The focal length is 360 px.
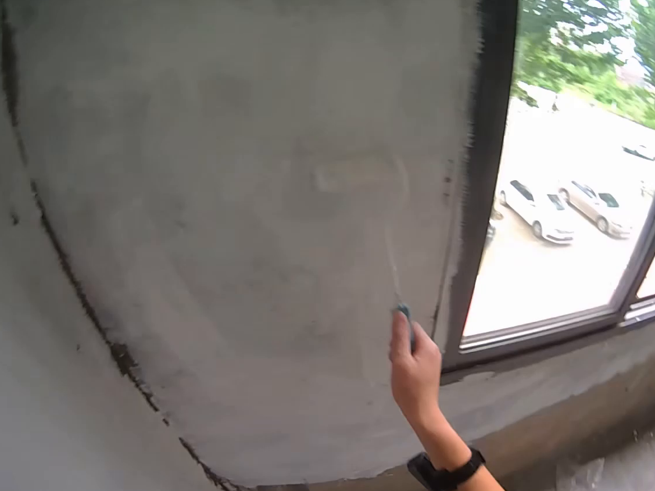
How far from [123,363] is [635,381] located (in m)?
1.77

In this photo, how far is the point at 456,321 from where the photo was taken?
600mm

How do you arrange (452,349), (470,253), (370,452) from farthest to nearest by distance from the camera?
(370,452) > (452,349) > (470,253)

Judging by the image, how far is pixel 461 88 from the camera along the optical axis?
0.38 metres

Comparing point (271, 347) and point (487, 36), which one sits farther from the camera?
point (271, 347)

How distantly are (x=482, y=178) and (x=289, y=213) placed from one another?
0.859 feet

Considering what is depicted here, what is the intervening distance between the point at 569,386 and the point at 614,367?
0.24m

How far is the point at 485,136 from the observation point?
417mm

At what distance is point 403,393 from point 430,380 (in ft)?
0.12

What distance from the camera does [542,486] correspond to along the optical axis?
1.22m

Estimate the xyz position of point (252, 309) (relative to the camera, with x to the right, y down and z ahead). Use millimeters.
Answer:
(-111, 92, 512)

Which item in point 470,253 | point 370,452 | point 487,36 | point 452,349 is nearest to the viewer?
point 487,36

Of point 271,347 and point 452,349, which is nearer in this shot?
point 271,347

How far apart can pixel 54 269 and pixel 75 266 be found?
3.3 cm

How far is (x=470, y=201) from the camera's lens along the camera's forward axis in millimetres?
467

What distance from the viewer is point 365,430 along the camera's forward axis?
0.76 meters

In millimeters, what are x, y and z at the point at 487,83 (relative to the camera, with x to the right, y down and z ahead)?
(187, -207, 377)

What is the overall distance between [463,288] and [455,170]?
21.6cm

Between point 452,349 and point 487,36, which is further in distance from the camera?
point 452,349

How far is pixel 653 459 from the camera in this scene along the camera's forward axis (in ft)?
3.70

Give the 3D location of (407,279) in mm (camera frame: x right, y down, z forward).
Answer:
(119, 50, 520)

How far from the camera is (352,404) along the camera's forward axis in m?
0.69

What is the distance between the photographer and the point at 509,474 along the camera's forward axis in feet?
4.04
